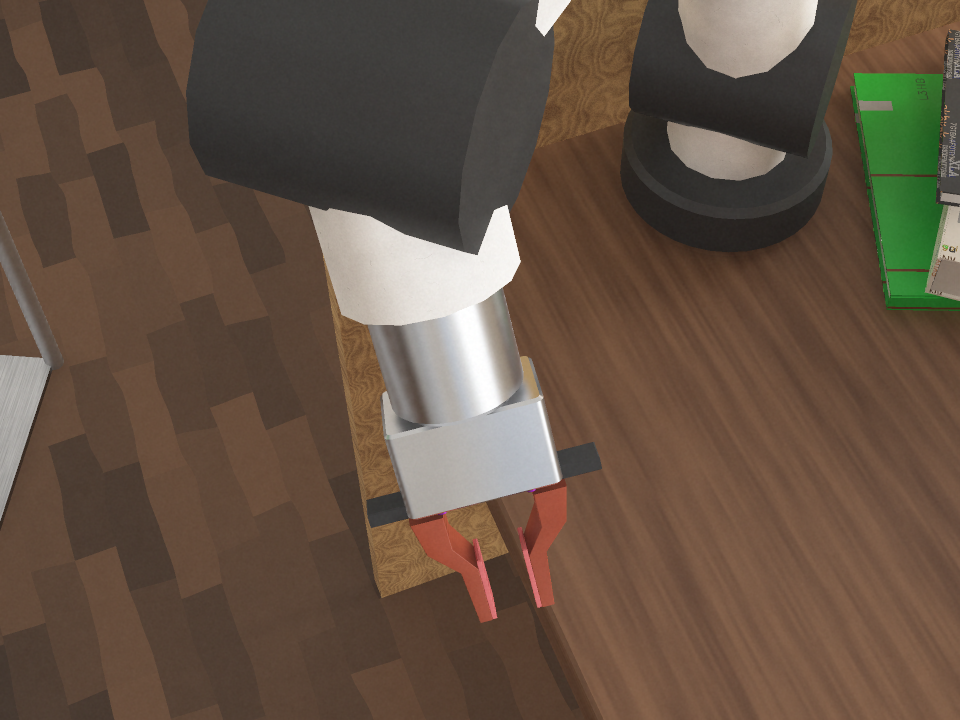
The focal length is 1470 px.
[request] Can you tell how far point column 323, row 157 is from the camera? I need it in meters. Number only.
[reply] 0.456
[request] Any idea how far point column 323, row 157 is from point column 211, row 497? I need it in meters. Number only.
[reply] 0.992
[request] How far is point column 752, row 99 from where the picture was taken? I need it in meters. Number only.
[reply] 0.716
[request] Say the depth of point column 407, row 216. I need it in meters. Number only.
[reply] 0.462
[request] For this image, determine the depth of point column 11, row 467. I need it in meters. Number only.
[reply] 1.421
